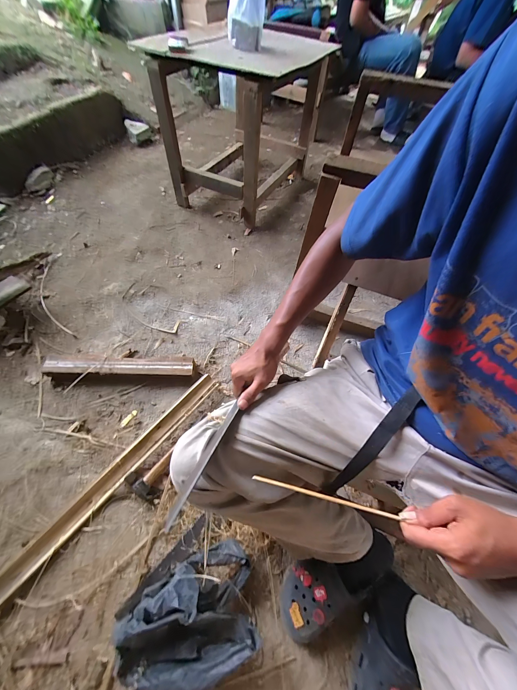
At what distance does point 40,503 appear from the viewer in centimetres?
54.6

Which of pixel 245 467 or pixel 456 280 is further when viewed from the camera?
pixel 245 467

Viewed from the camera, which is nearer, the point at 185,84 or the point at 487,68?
the point at 487,68

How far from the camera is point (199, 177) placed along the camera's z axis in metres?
1.110

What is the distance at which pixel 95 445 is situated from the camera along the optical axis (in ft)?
2.100

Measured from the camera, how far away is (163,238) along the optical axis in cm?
114.8

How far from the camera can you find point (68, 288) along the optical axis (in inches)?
36.73

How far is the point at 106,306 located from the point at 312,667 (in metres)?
1.116

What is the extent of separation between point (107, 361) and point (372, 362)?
73.7cm

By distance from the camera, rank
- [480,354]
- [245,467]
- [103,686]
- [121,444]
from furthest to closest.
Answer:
[121,444]
[103,686]
[245,467]
[480,354]

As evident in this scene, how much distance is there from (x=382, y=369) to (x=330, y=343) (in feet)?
0.637

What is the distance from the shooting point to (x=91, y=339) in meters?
0.819

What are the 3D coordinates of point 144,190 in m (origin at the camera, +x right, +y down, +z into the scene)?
(-0.640, -0.867, 1.334)

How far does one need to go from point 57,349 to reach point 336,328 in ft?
2.898

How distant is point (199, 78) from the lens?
6.265ft

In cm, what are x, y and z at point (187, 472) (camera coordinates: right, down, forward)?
(-10.6, 18.9, 35.1)

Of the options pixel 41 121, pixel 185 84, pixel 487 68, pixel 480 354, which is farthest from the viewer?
pixel 185 84

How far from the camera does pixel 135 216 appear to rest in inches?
46.62

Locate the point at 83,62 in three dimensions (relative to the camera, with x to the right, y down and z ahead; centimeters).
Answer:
(-124.3, -200.4, 168.9)

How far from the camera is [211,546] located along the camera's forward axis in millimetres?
510

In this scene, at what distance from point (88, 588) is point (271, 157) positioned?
2.035m

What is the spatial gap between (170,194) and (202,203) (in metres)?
0.210
